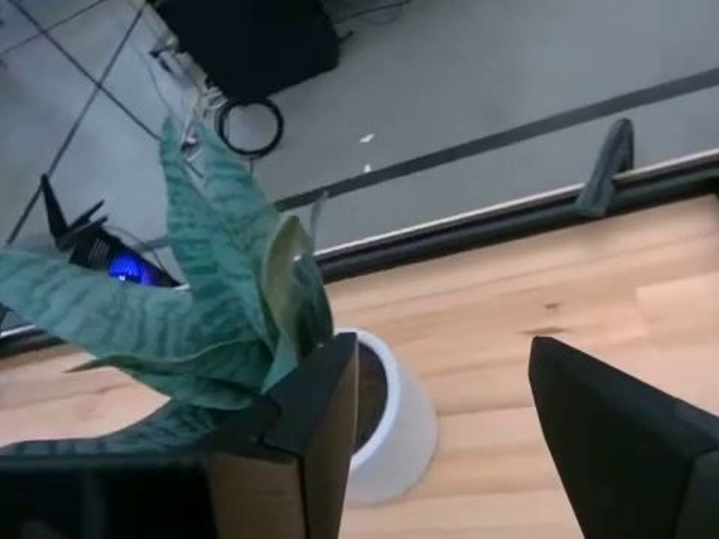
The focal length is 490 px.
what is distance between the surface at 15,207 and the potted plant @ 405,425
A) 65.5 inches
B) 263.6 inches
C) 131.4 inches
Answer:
C
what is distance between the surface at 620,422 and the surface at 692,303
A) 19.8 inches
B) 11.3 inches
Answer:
B
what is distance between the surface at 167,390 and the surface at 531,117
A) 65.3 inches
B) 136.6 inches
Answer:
A
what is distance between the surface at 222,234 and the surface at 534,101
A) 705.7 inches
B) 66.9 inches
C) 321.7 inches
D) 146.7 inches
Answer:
B
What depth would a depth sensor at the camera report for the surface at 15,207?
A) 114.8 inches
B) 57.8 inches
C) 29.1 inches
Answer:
A
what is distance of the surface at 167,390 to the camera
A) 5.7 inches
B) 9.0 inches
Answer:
B
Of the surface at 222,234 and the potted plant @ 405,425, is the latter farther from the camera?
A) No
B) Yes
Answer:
B
